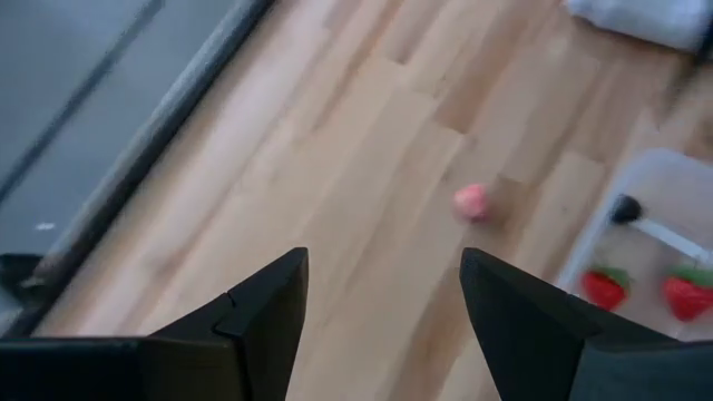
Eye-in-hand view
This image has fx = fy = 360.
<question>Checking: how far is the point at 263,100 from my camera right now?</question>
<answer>400mm</answer>
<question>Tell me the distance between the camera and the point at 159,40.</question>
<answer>1564mm</answer>
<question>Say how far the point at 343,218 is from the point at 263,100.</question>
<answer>166mm</answer>
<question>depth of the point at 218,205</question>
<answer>374mm</answer>
